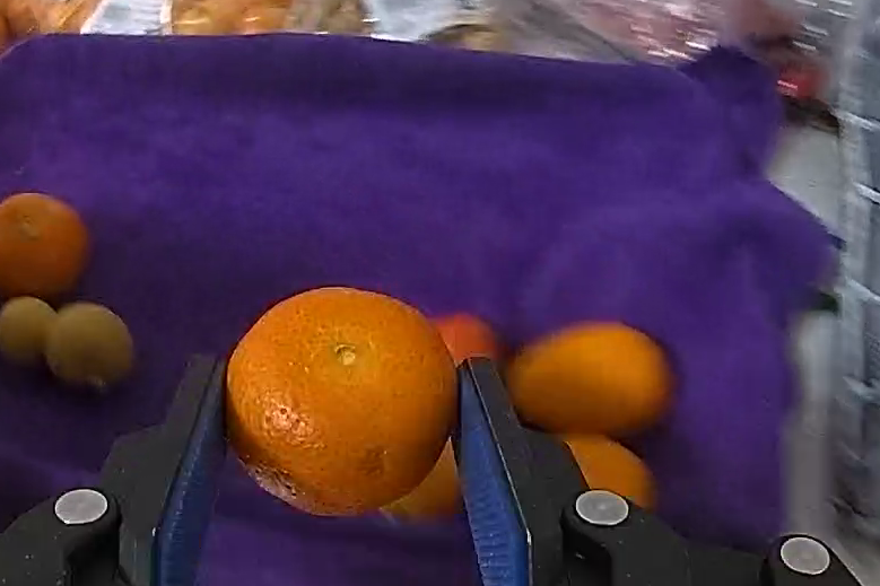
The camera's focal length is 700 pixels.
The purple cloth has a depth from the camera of 25.2 cm.
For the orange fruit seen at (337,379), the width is 3.6 cm.
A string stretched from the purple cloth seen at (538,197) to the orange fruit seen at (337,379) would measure 17.0 cm.
